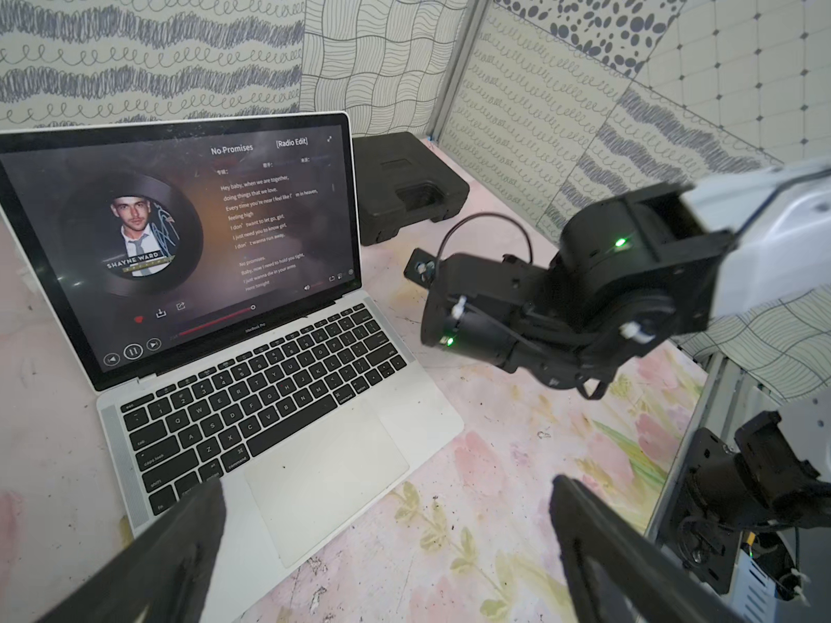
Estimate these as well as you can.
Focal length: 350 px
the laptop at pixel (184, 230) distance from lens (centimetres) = 32.4
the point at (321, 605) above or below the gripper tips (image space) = below
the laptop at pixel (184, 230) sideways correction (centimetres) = left 18.8
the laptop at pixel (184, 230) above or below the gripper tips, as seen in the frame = above
